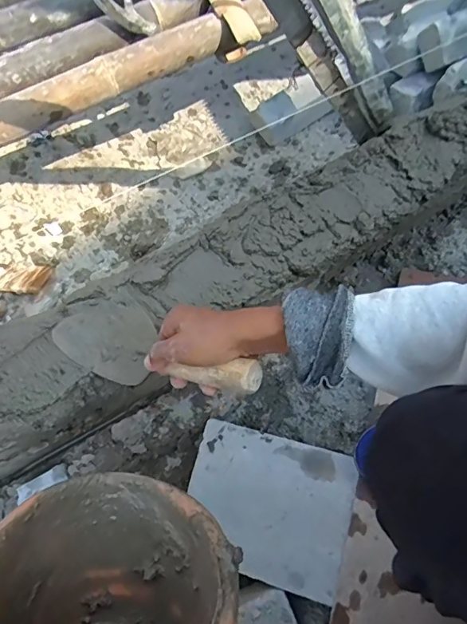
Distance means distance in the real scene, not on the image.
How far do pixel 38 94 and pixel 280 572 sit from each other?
0.79 metres

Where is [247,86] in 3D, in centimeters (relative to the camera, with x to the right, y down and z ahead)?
(3.3, -53.2, 104.9)

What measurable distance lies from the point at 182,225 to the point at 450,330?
0.66m

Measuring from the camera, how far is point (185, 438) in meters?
0.75

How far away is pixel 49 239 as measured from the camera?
0.91m

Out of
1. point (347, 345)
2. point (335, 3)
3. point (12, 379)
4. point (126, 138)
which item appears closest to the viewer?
point (347, 345)

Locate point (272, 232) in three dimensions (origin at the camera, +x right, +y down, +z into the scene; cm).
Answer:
(5.4, -11.0, 61.8)

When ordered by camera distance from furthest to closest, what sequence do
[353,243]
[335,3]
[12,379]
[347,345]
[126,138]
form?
[126,138] → [353,243] → [12,379] → [335,3] → [347,345]

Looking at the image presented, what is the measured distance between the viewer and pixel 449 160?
648 mm

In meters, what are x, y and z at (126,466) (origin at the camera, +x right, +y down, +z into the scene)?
(-0.177, 0.254, 0.732)

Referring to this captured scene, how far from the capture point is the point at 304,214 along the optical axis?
625 millimetres

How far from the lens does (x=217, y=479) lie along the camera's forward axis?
0.69 m

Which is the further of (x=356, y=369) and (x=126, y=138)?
(x=126, y=138)

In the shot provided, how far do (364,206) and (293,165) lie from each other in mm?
372

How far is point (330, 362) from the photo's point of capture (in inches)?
15.34

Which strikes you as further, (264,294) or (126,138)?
(126,138)

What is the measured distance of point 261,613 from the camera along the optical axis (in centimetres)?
61.2

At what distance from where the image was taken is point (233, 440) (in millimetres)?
707

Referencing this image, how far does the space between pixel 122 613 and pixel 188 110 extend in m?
1.00

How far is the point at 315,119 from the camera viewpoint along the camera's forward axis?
990 millimetres

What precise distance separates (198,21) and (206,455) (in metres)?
0.71

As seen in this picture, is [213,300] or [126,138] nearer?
[213,300]

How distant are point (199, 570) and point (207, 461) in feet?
0.80
